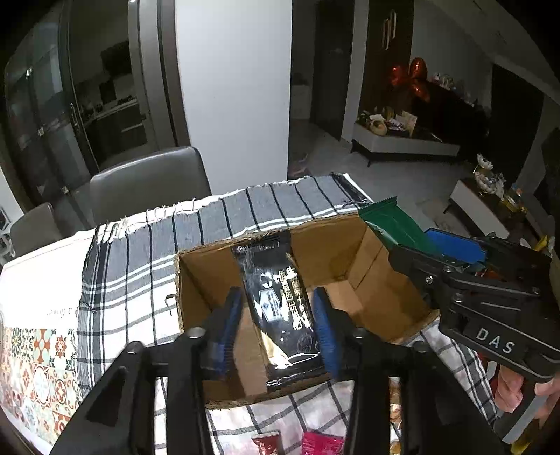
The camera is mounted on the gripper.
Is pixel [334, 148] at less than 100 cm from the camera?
No.
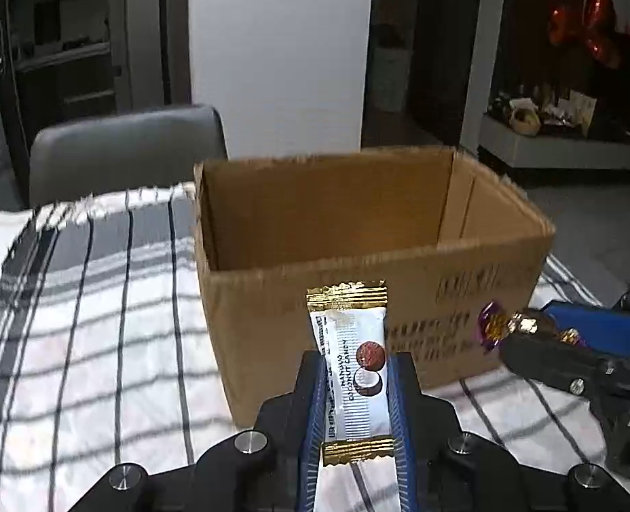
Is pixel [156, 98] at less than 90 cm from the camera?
No.
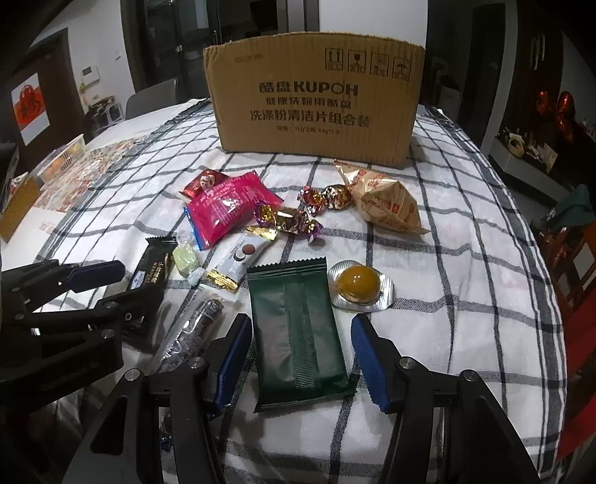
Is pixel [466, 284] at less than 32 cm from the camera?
Yes.
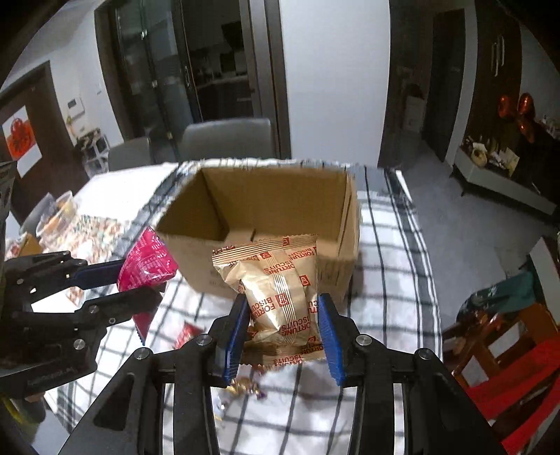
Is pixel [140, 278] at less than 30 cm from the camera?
Yes.
